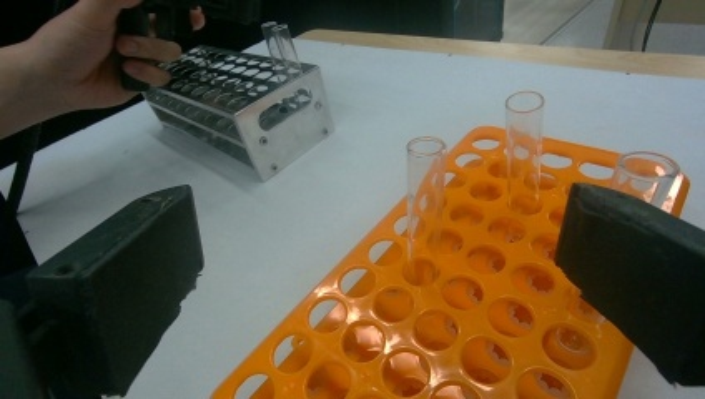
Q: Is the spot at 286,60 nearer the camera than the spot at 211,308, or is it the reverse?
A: The spot at 211,308.
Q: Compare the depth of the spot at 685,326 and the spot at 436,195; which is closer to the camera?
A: The spot at 685,326.
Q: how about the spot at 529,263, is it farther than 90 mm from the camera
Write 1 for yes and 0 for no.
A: 1
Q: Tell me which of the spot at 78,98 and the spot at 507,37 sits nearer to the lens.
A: The spot at 78,98.
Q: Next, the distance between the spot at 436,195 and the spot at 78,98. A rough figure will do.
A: 342 mm.
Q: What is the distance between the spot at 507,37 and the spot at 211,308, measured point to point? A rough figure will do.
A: 2427 mm.
